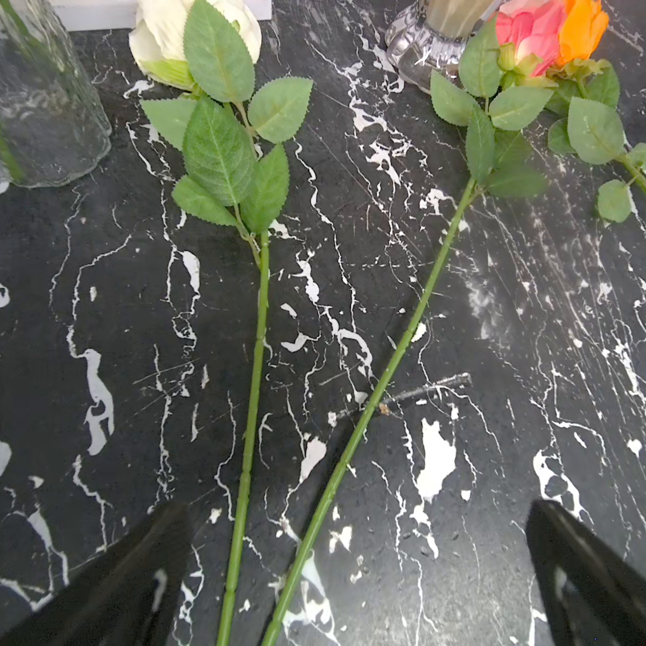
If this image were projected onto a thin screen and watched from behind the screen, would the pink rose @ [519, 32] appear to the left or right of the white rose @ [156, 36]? Left
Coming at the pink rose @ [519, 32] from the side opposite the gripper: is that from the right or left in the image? Right
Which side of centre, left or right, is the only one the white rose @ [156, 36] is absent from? Right
